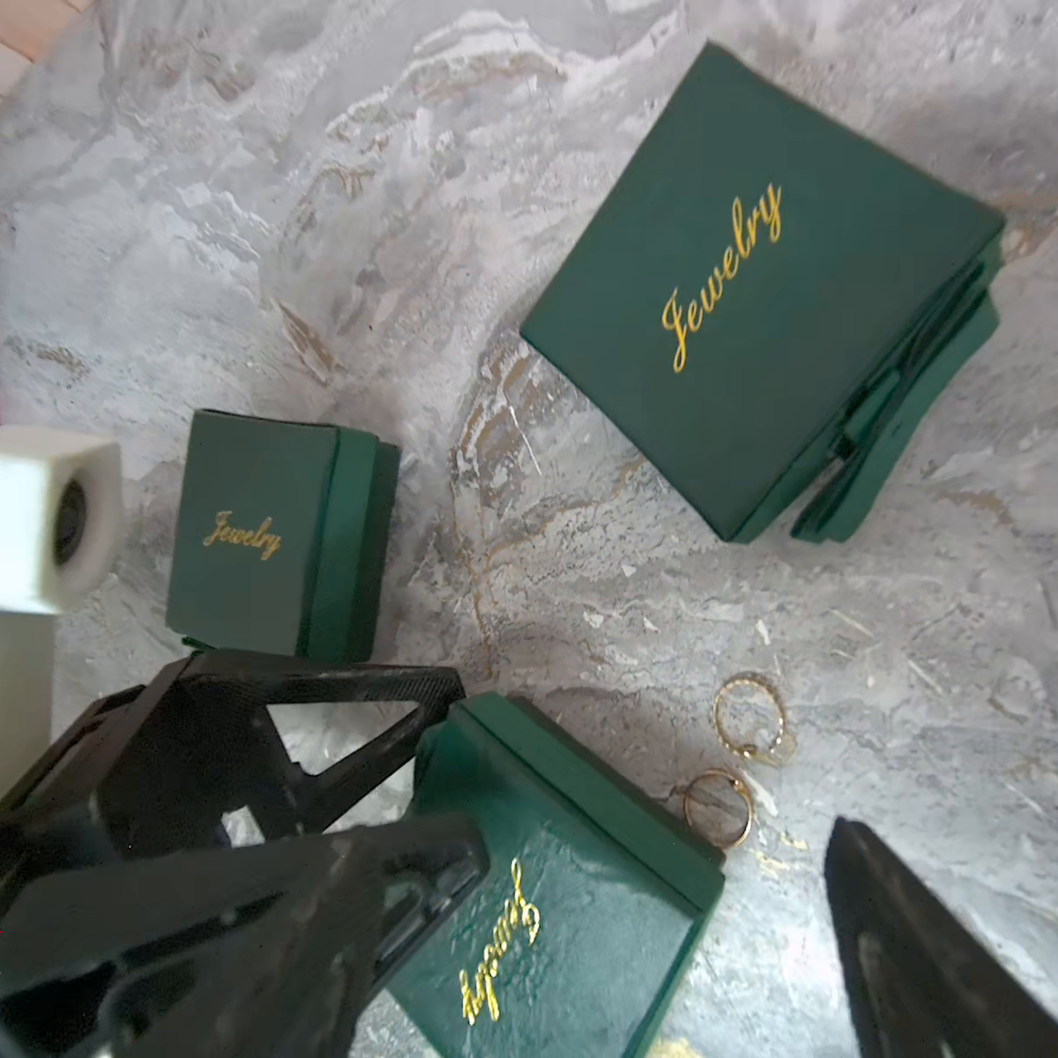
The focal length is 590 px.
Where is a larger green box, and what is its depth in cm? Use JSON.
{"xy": [763, 284], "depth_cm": 14.3}
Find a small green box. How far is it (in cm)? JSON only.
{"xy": [267, 535], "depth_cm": 21.7}
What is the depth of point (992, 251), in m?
0.13
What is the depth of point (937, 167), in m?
0.16
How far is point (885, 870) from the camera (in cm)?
8.3
